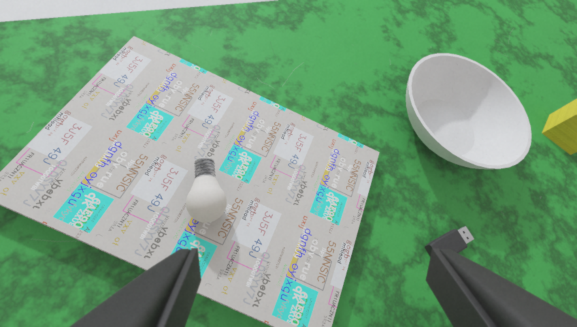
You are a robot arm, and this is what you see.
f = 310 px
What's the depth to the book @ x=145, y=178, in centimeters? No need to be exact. 22
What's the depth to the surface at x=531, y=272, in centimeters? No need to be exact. 27
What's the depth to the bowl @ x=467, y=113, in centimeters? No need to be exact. 33
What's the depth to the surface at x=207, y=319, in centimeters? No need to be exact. 20
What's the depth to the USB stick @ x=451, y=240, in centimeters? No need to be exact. 25
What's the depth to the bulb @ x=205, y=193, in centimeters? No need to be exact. 20
